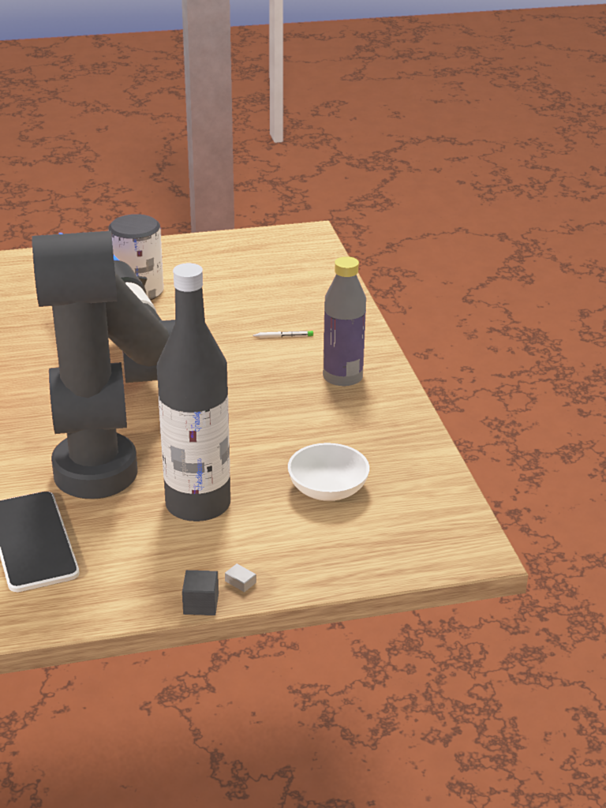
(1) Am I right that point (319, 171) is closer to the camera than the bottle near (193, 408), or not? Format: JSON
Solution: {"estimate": false}
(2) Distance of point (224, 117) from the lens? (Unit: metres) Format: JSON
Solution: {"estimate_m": 3.5}
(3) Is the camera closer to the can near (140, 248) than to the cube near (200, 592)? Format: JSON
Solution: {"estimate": false}
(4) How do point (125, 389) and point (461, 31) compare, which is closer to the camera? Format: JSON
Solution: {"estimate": "point (125, 389)"}
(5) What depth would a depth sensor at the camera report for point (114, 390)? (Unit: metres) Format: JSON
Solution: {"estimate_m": 1.4}
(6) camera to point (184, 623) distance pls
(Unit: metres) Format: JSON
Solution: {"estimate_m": 1.3}
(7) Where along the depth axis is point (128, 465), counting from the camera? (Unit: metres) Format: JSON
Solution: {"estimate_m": 1.5}
